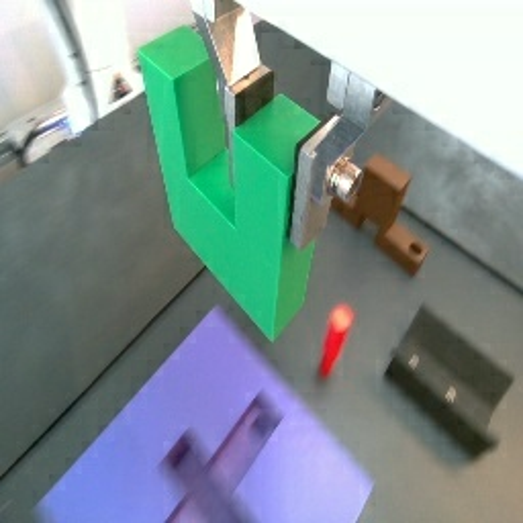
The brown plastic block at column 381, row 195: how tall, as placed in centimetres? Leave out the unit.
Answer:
10
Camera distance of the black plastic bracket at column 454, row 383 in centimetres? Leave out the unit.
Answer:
41
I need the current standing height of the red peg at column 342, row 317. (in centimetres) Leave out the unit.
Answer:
10
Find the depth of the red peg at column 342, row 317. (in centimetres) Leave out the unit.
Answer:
35
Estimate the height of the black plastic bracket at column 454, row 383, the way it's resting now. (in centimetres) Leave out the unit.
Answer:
5
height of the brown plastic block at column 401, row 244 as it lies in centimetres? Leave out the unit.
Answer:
3
